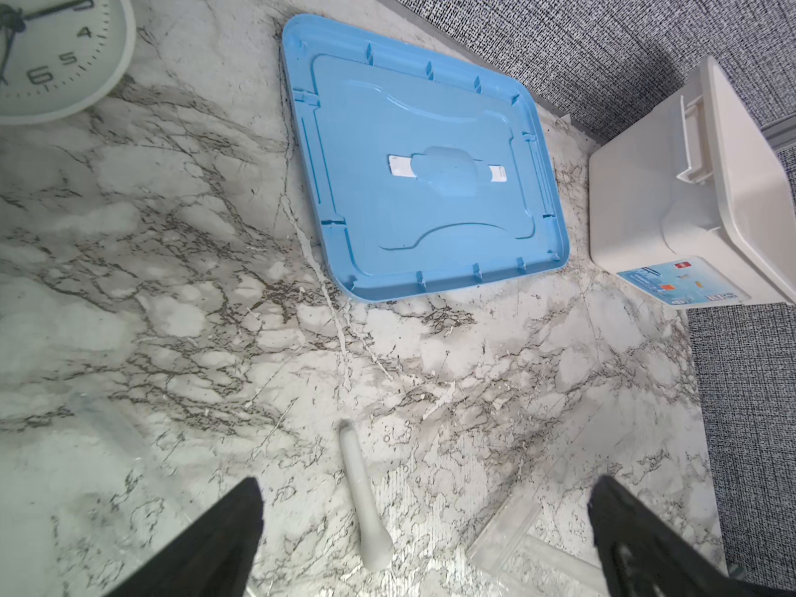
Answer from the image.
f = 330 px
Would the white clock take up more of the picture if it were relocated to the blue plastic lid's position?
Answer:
no
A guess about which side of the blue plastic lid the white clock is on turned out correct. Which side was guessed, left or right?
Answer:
left
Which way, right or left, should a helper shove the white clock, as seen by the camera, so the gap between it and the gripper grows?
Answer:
left
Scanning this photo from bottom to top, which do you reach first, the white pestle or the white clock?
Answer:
the white pestle
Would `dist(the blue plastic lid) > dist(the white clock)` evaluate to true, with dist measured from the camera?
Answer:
yes
